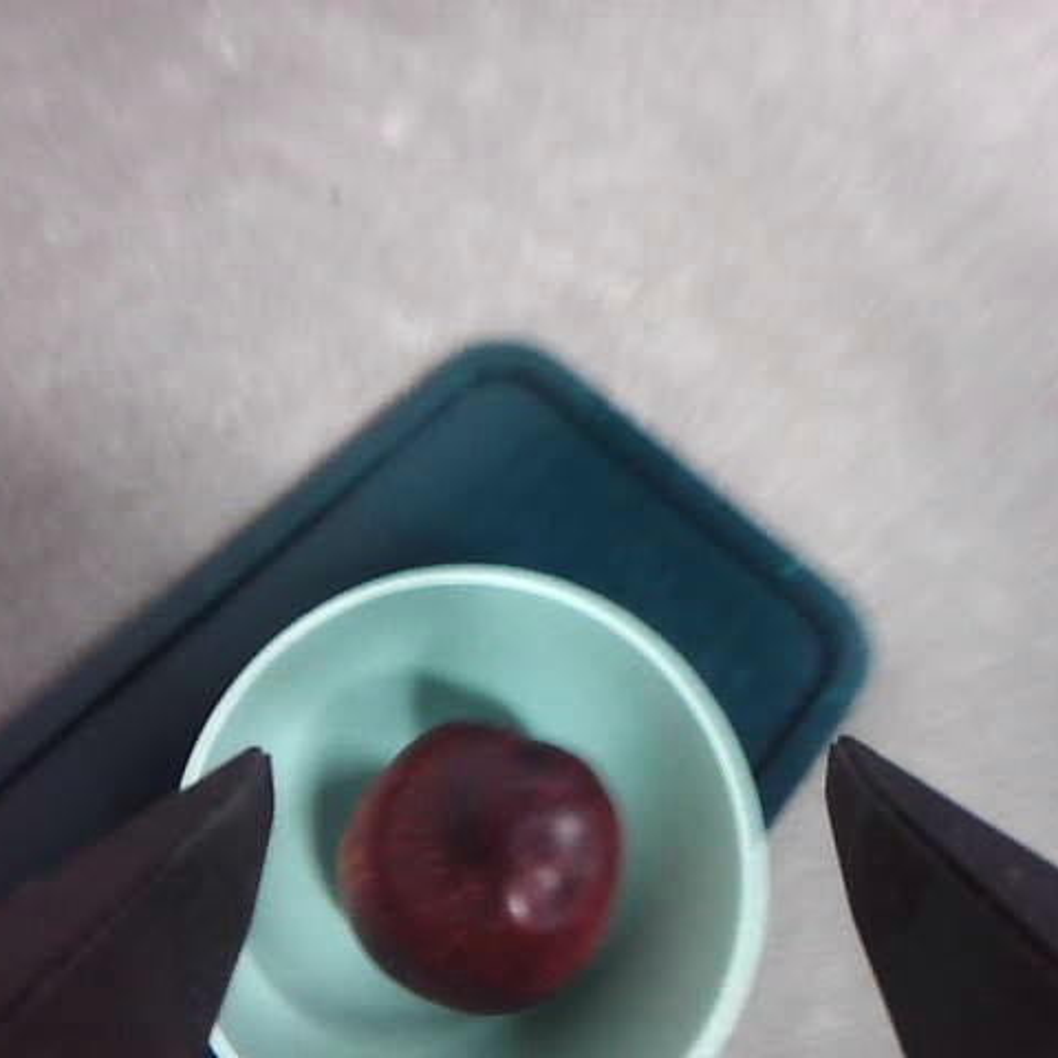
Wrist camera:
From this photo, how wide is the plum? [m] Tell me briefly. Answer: Probably around 0.060 meters.
